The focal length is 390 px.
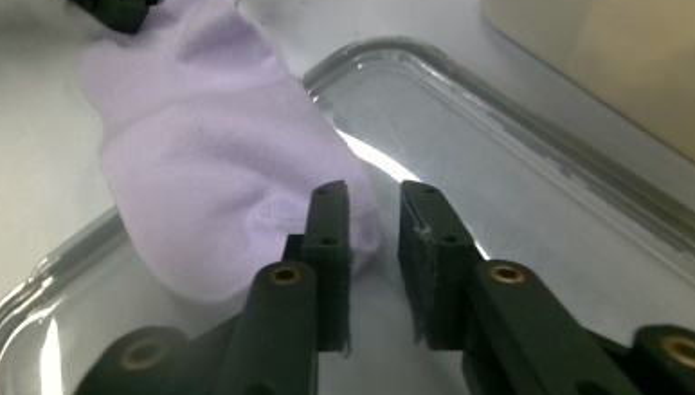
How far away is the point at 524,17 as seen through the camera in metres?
0.138

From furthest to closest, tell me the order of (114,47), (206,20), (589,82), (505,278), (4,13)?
(4,13) → (114,47) → (206,20) → (589,82) → (505,278)

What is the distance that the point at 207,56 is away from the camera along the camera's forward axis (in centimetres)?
16.7

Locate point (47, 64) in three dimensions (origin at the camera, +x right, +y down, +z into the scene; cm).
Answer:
(-15.3, -6.8, 19.4)

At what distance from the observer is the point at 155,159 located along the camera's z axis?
0.121 meters

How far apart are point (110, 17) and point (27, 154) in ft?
0.234

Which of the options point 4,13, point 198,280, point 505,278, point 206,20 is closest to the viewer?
point 505,278

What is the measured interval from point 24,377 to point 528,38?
204 mm

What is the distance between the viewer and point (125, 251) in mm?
134

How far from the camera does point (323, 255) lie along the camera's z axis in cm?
7.0

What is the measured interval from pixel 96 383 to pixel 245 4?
18.5cm

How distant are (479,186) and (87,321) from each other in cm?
13.5

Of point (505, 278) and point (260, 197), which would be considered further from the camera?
point (260, 197)

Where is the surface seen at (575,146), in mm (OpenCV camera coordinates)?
(75, -17, 129)

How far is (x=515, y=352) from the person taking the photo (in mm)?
54

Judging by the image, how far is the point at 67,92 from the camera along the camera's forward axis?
18.2 centimetres

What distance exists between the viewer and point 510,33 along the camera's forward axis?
150 millimetres

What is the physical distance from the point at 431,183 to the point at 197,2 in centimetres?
15.4

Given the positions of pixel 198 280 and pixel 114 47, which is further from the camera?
pixel 114 47

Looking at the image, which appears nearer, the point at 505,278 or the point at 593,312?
the point at 505,278

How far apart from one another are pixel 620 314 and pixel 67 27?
27.5cm

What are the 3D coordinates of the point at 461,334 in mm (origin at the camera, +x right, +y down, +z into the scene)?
(22, 27, 77)

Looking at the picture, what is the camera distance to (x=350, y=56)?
0.161 meters
